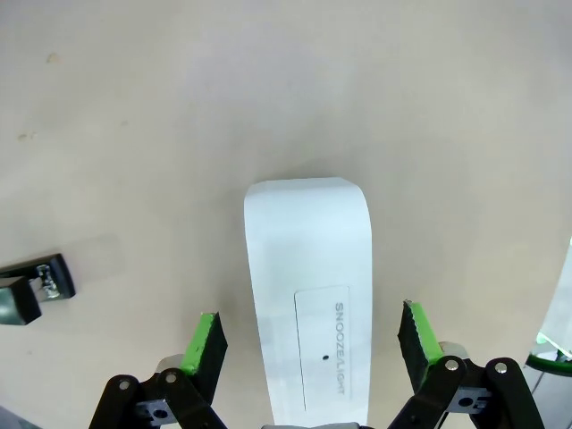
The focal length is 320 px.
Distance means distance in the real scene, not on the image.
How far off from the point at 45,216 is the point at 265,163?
144 mm

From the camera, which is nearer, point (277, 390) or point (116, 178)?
point (277, 390)

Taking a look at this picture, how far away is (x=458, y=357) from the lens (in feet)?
0.320

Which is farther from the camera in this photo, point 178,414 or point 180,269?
point 180,269

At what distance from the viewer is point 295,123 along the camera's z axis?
0.185m

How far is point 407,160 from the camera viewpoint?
0.201 meters

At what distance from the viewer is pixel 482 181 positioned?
0.212m

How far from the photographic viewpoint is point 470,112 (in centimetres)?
19.9

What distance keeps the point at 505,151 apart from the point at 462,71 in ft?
0.242

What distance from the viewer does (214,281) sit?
0.190 meters

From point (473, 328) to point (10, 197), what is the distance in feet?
1.187

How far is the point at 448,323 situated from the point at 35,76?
0.347 m

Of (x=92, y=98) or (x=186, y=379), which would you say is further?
(x=92, y=98)

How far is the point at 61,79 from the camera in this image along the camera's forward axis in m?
0.158

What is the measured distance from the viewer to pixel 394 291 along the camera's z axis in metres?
0.209

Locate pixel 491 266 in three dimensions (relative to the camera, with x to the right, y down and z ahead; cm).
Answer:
(17.3, 3.7, 22.4)

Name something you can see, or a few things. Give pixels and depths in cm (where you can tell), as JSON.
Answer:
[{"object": "small black stapler", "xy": [31, 288], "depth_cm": 14.4}, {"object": "white rounded rectangular box", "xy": [304, 240]}]

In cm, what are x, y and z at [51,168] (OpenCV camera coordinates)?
(-14.1, -3.3, 16.5)
